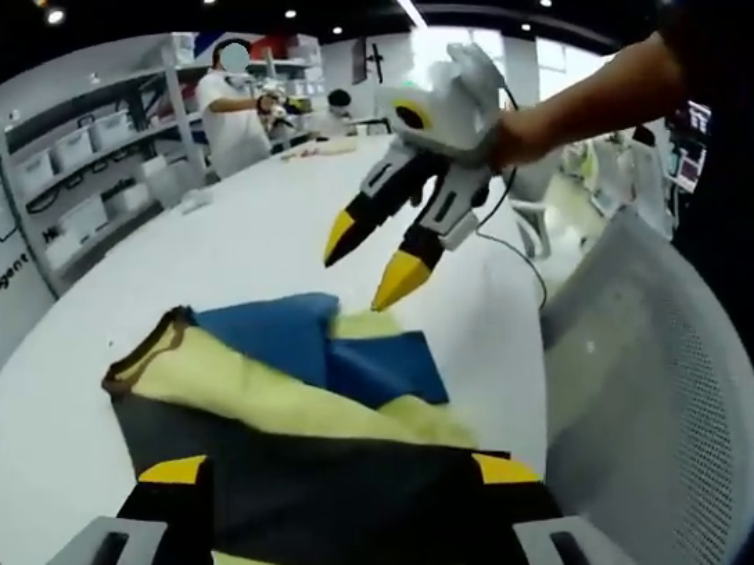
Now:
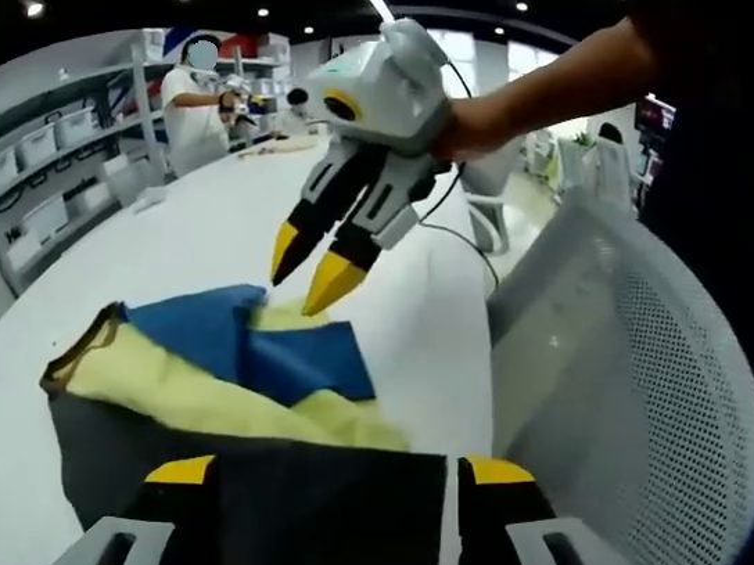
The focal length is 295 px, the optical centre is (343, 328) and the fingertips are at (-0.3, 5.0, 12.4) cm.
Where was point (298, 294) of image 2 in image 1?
[366, 292]
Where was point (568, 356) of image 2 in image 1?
[609, 366]
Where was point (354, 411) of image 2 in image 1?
[433, 414]
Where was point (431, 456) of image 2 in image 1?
[497, 453]
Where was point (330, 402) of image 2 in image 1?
[413, 405]
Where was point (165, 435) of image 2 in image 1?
[252, 437]
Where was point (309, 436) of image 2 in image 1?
[396, 436]
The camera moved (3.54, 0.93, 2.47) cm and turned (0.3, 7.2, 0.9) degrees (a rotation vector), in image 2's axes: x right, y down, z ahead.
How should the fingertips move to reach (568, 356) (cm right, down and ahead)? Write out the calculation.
Same point in image 1: (609, 366)
Lens distortion: too large to triangulate
Depth by eye ≈ 17.9 cm
Right of the camera ≈ 17.5 cm
Down from the camera ≈ 2.2 cm
Offset = (right, down, depth) − fingertips = (17.5, 2.2, 17.9) − (-0.3, 5.0, 12.4) = (17.8, -2.8, 5.5) cm
Would closing now pinch that exact spot? no
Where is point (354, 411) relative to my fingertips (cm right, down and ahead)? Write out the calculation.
Same point in image 1: (433, 414)
Lens distortion: too large to triangulate
Depth by eye ≈ 19.9 cm
Right of the camera ≈ 0.7 cm
Down from the camera ≈ 5.8 cm
Offset = (right, down, depth) − fingertips = (0.7, 5.8, 19.9) − (-0.3, 5.0, 12.4) = (1.0, 0.8, 7.5) cm
Would closing now pinch that exact spot? no
